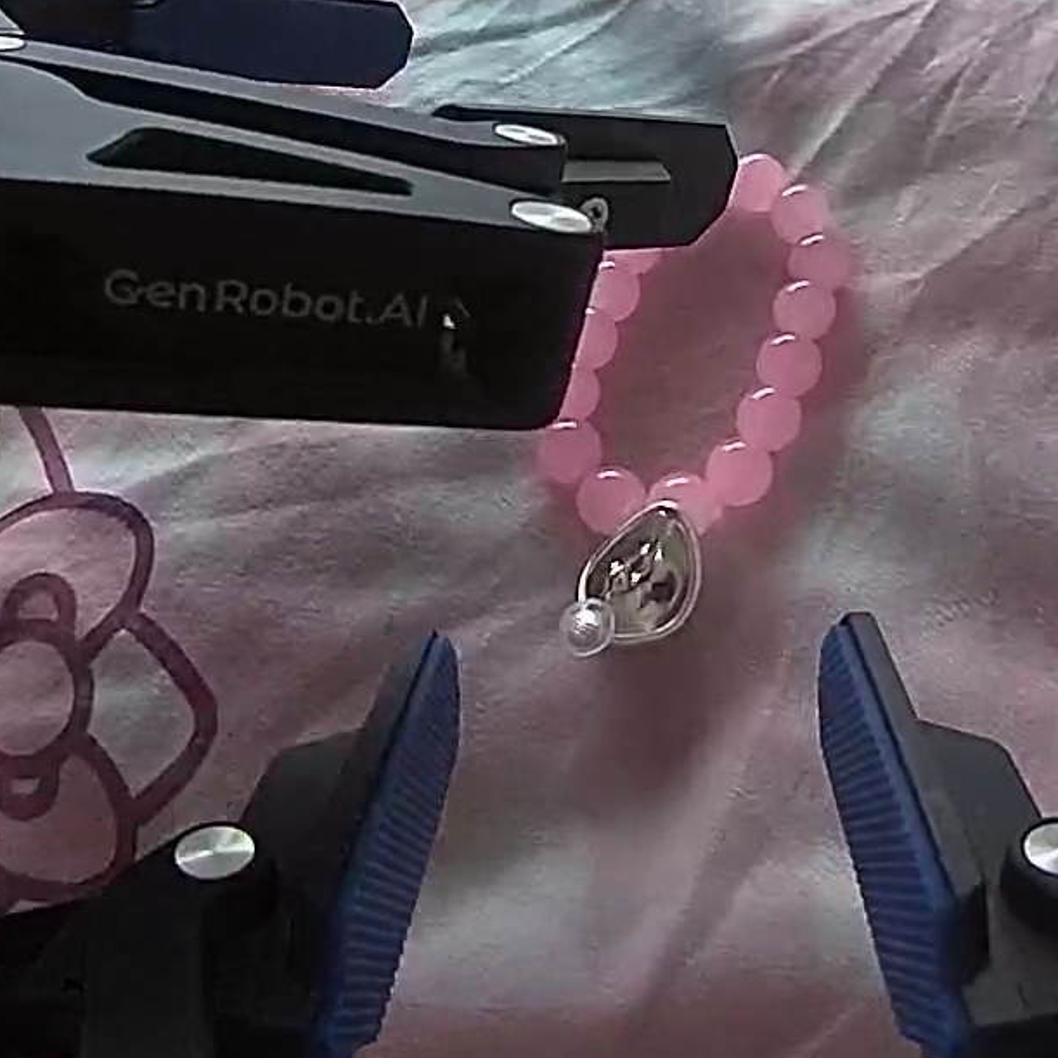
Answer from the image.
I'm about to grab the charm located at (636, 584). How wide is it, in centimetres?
1.9 centimetres
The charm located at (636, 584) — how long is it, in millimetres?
28 millimetres
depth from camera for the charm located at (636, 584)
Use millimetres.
176 millimetres
